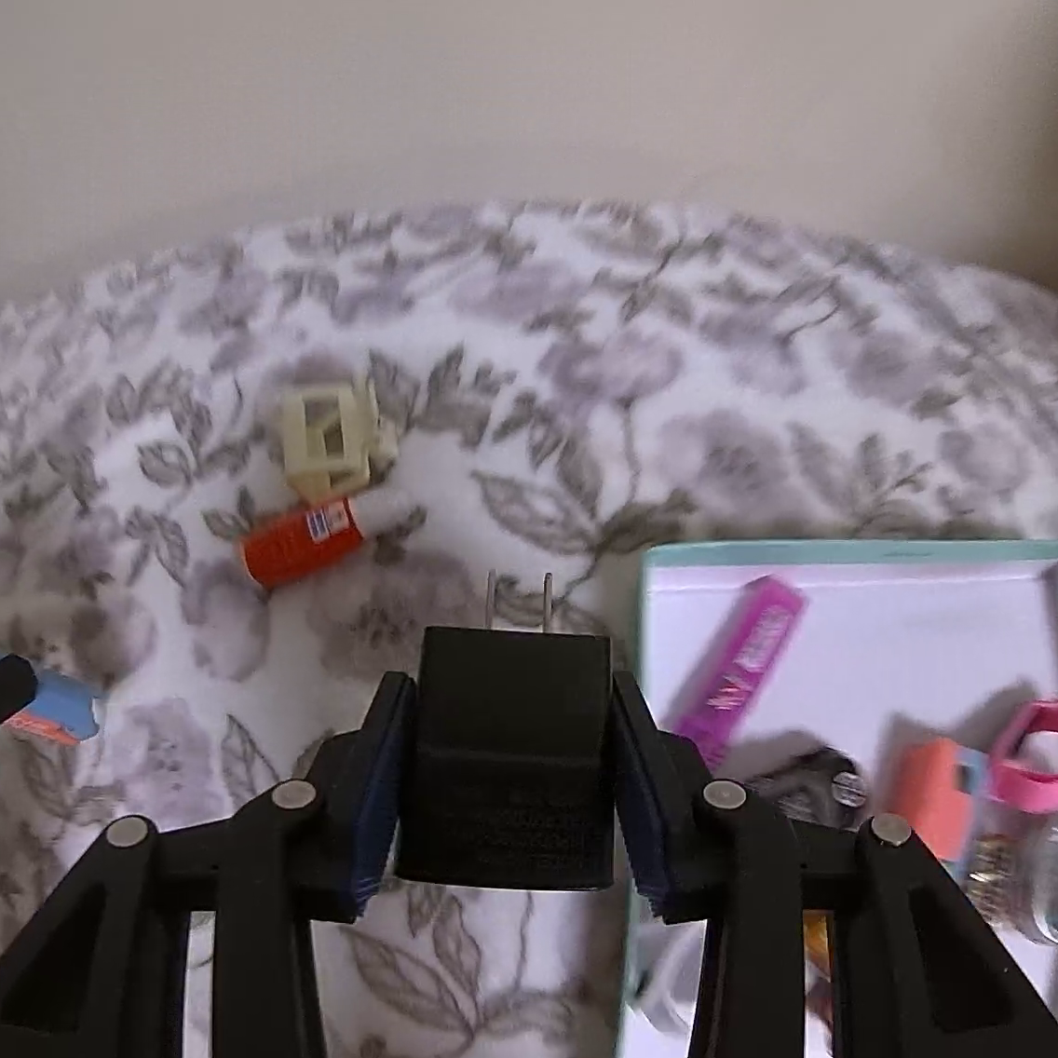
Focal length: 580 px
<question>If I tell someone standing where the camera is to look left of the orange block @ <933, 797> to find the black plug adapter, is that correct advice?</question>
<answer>Yes</answer>
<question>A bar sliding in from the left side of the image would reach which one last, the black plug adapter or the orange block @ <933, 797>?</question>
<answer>The orange block</answer>
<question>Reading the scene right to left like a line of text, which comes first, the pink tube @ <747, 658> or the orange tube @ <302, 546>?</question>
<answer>The pink tube</answer>
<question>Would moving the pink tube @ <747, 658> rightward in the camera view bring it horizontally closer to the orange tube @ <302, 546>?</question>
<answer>No</answer>
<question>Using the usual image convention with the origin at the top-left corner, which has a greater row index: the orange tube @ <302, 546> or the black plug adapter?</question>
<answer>The black plug adapter</answer>
